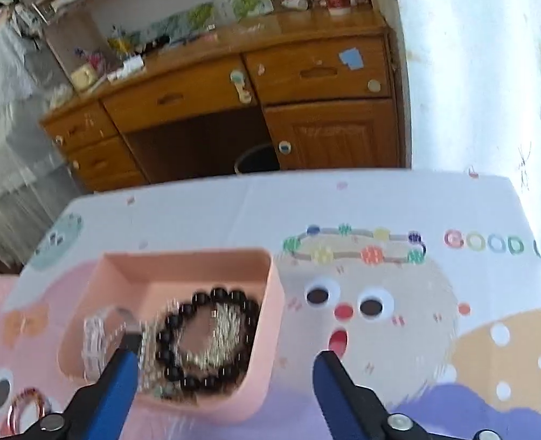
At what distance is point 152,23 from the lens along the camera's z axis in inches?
46.91

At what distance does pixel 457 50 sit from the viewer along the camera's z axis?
1.050ft

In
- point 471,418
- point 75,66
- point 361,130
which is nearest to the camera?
point 471,418

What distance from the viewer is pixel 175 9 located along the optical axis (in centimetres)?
113.8

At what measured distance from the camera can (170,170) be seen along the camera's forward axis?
4.085 ft

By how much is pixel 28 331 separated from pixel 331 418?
404 millimetres

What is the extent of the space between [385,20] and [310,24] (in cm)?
18.7

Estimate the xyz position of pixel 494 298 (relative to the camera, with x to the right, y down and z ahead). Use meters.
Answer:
(0.183, 0.053, 0.217)

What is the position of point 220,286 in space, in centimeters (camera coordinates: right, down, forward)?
(-4.5, 6.0, 29.3)

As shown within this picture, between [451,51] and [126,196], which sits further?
[126,196]

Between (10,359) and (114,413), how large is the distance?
14.54 inches

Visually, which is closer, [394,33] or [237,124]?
[394,33]

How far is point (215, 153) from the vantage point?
142.3 centimetres

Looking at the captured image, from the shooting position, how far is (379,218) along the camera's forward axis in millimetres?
309

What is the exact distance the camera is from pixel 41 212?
129.2cm

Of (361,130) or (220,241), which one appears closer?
(220,241)

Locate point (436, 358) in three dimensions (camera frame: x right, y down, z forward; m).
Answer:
(0.122, 0.091, 0.199)

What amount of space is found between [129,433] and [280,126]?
79.8cm

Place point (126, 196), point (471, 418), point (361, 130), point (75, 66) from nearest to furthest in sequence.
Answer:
point (471, 418)
point (126, 196)
point (361, 130)
point (75, 66)

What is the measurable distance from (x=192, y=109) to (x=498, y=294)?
86.0 centimetres

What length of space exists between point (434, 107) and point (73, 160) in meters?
1.232

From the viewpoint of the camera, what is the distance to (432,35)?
12.75 inches

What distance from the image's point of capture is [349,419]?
0.239ft
